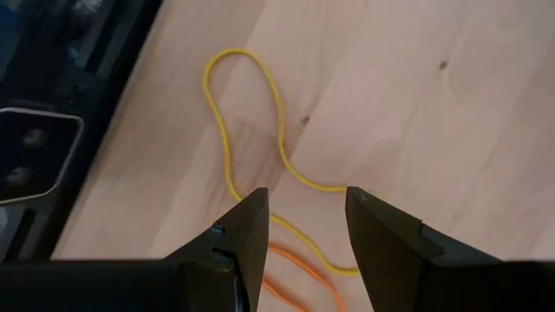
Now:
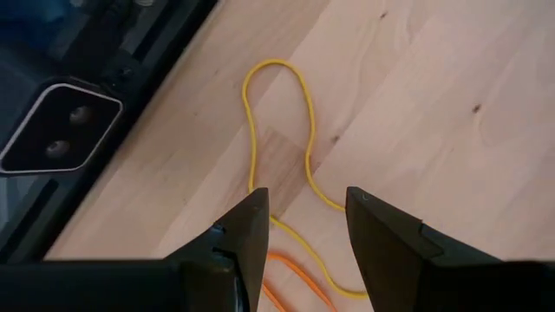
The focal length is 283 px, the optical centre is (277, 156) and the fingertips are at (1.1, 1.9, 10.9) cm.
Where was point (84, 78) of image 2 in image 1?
[34, 99]
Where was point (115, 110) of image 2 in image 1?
[75, 127]
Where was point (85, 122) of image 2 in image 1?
[43, 144]
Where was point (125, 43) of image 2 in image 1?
[74, 57]
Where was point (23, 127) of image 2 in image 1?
out of view
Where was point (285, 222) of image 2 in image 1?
[270, 211]
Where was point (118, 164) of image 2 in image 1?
[93, 180]
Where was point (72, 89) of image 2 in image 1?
[18, 113]
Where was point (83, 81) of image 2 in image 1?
[32, 103]
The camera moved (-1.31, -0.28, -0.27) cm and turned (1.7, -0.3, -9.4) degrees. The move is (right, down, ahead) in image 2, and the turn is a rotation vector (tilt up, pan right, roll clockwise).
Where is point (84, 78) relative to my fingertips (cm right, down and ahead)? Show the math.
Same point in image 1: (34, 99)
Lens distortion: small
With the camera's turn undone = (34, 99) rotated by (-1.7, 0.3, 9.4) degrees = (50, 70)
Shift in x = 50 − 84 = -34 px
Pixels from centre = 50 − 277 = -227 px
Depth = (focal length × move right − pixels from centre × move ahead) ÷ shift = (283 × (-1.31) − (-227) × (-0.27)) ÷ (-34) = (-370.73 − 61.29) ÷ (-34) = -432.02 ÷ (-34) = 12.7 cm
Right of the camera ≈ -8.8 cm
Down from the camera ≈ -3.6 cm
Offset = (right, down, depth) − fingertips = (-8.8, -3.6, 12.7) − (1.1, 1.9, 10.9) = (-9.9, -5.5, 1.8) cm
Between the fingers? no
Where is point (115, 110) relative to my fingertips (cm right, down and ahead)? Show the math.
Same point in image 1: (75, 127)
Lens distortion: small
With the camera's turn undone = (75, 127) rotated by (-1.7, 0.3, 9.4) degrees = (85, 103)
Shift in x = 85 − 115 = -30 px
Pixels from centre = 85 − 277 = -192 px
Depth = (focal length × move right − pixels from centre × move ahead) ÷ shift = (283 × (-1.31) − (-192) × (-0.27)) ÷ (-30) = (-370.73 − 51.84) ÷ (-30) = -422.57 ÷ (-30) = 14.1 cm
Right of the camera = (x − centre x) × depth ÷ focal length = (115 − 277) × 14.1 ÷ 283 = -8.1 cm
Down from the camera = (y − centre y) × depth ÷ focal length = (110 − 156) × 14.1 ÷ 283 = -2.3 cm
Offset = (right, down, depth) − fingertips = (-8.1, -2.3, 14.1) − (1.1, 1.9, 10.9) = (-9.2, -4.2, 3.2) cm
Between the fingers? no
